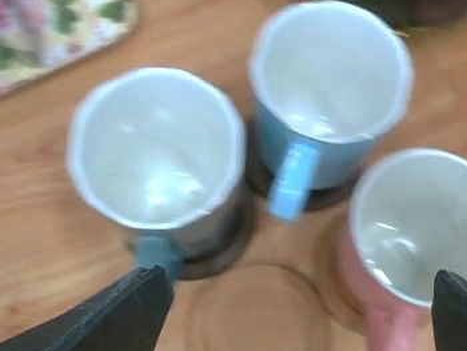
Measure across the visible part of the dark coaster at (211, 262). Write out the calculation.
Real size ≈ 6.3 cm
Opposite edges: (195, 279), (256, 206)
Apparent size = sqrt((256 - 195)^2 + (279 - 206)^2) = 95 px
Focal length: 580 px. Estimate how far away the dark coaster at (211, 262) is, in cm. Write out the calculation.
Distance from the camera = focal length * real size / apparent size = 580 * 6.3 / 95 = 38.5 cm
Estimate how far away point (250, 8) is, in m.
0.44
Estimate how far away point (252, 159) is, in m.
0.40
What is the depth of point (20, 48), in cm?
40.4
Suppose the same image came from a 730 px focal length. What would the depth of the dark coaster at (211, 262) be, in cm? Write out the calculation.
Distance from the camera = focal length * real size / apparent size = 730 * 6.3 / 95 = 48.4 cm
